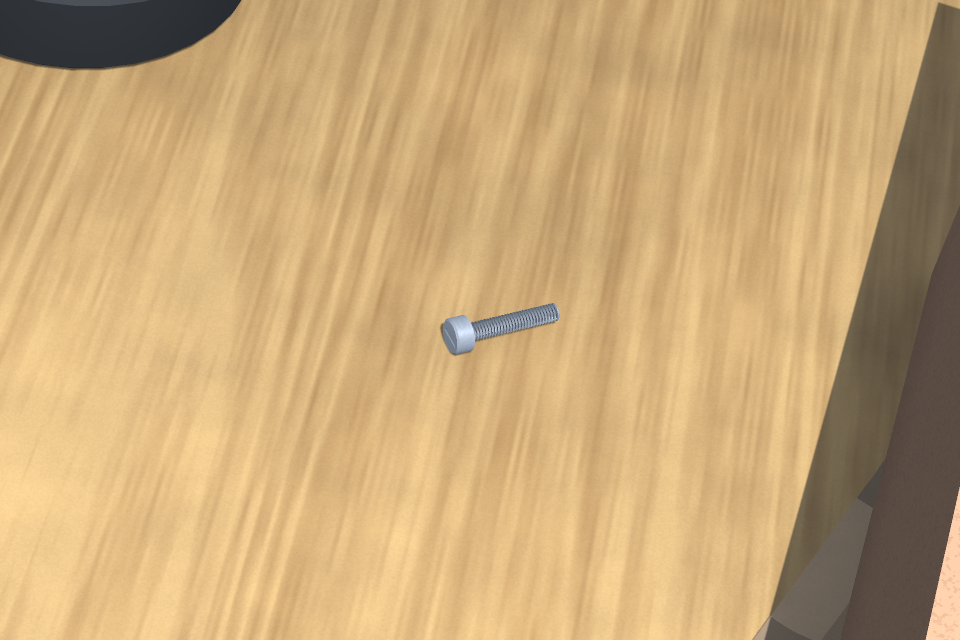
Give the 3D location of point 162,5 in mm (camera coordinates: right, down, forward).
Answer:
(-103, -102, 896)

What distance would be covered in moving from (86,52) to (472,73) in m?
0.131

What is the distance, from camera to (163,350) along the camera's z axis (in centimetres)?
83.5

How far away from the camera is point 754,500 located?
832mm

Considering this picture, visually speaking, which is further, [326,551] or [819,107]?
[819,107]

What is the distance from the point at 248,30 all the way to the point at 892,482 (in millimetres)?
281

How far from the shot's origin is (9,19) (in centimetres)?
89.0

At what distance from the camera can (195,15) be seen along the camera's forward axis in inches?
35.84

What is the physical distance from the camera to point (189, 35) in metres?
0.916

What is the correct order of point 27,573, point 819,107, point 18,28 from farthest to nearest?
point 819,107, point 18,28, point 27,573

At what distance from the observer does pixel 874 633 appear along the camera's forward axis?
2.306 ft

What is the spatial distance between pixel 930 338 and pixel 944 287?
1.9 centimetres

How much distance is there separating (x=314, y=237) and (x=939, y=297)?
0.642 feet

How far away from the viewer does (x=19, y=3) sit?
0.885m

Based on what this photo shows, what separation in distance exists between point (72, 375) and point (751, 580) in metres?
0.209

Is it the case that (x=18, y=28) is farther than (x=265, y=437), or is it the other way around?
(x=18, y=28)

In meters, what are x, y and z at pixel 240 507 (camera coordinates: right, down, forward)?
(-0.069, 0.054, 0.800)

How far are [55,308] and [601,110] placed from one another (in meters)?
0.206

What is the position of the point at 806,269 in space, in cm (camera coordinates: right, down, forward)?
(10.6, -1.6, 90.1)

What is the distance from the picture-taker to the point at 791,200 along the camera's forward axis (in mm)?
921

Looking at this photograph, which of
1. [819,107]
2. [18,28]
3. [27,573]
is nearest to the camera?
[27,573]

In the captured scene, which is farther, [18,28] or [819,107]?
[819,107]

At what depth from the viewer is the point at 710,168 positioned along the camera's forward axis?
3.035ft
